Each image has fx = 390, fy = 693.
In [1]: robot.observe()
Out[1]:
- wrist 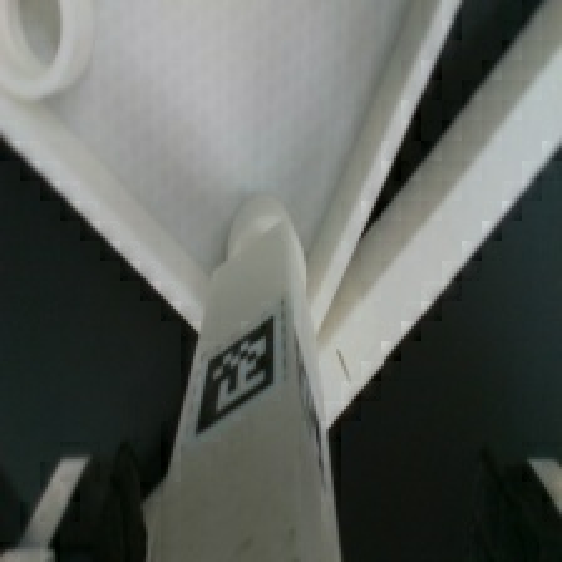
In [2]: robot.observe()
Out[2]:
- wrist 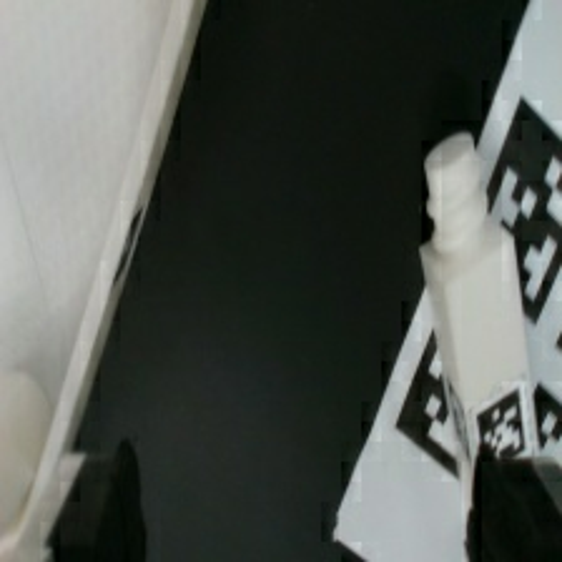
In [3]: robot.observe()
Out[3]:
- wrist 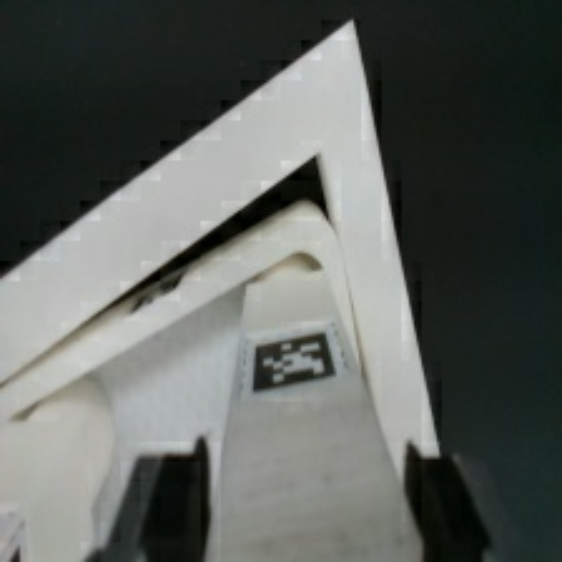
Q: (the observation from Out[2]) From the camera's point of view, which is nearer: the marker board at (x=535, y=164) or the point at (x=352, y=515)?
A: The marker board at (x=535, y=164)
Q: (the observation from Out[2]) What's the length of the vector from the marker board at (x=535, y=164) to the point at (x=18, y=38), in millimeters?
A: About 238 millimeters
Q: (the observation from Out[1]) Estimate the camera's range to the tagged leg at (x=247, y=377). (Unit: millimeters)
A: About 96 millimeters
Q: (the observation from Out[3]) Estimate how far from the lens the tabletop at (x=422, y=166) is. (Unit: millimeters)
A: About 178 millimeters
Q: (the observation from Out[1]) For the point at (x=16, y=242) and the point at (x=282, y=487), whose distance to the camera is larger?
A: The point at (x=16, y=242)
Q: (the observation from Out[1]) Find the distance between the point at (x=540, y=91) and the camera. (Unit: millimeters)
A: About 165 millimeters
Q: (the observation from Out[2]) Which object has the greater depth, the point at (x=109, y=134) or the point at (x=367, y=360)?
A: The point at (x=367, y=360)
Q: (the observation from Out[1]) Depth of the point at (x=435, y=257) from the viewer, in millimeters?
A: About 171 millimeters
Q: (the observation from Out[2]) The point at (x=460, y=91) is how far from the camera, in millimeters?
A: About 183 millimeters
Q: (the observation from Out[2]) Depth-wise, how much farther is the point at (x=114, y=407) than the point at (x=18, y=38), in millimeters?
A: About 38 millimeters
